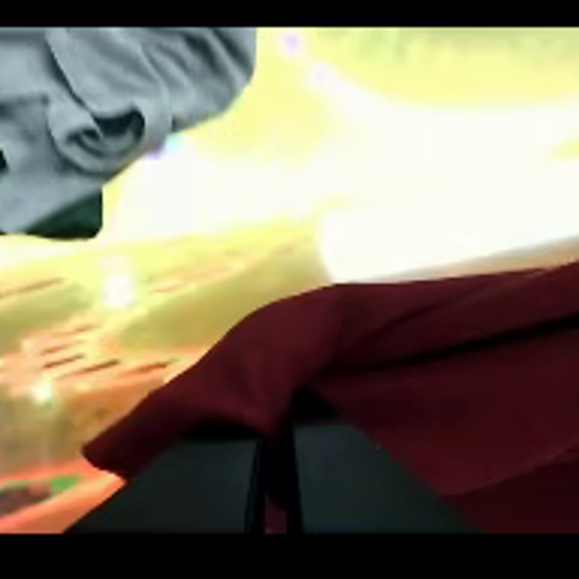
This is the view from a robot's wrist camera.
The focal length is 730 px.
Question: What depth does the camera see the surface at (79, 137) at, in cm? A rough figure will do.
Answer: Close to 56 centimetres.

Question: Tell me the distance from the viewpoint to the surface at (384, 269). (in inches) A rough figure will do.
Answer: It's 23 inches away.

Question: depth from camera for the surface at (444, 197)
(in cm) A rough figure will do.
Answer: About 58 centimetres from the camera.

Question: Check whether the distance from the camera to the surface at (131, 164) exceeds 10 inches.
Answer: yes

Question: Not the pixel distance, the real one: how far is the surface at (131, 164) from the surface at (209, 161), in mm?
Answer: About 63 millimetres.

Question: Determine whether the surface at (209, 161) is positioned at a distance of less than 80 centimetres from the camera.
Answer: yes

